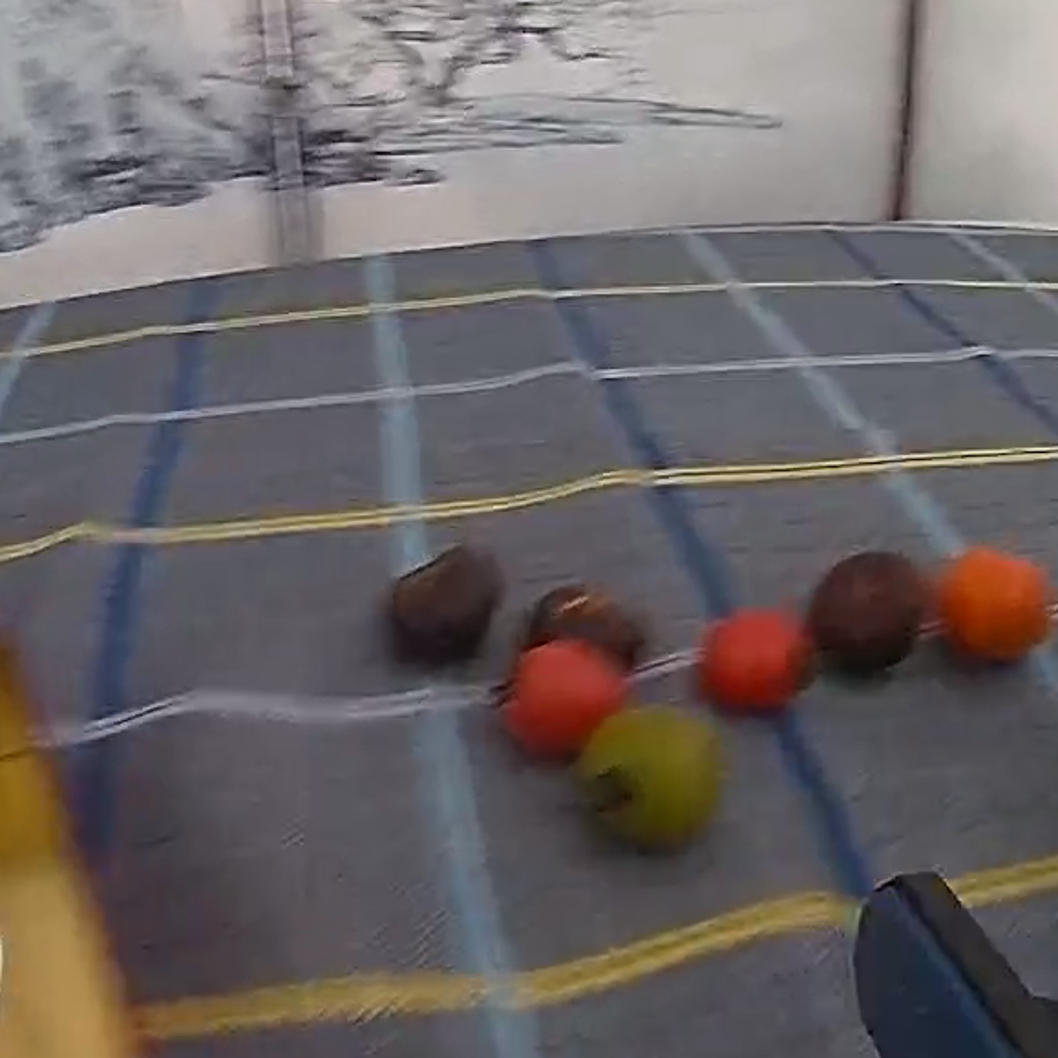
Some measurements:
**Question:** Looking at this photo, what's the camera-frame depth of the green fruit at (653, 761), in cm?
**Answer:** 27.7

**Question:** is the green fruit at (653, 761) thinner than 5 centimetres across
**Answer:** Yes

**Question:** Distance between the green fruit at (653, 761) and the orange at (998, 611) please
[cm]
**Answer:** 13.8

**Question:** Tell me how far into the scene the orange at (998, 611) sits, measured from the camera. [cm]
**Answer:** 32.5

